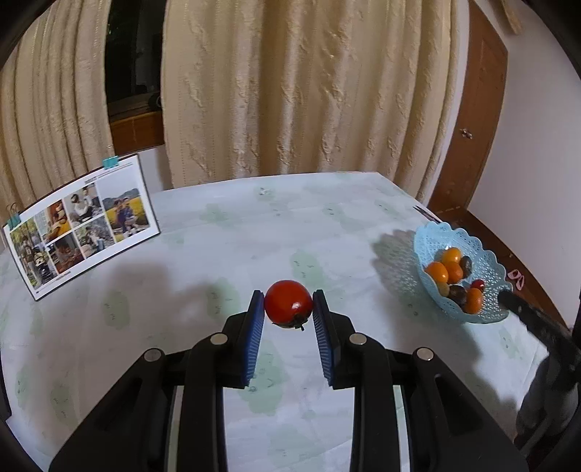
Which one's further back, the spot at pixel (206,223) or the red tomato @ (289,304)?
the spot at pixel (206,223)
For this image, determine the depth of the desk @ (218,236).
34.6 cm
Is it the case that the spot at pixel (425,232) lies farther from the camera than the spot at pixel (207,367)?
yes
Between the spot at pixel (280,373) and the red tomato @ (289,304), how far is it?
13.1 cm
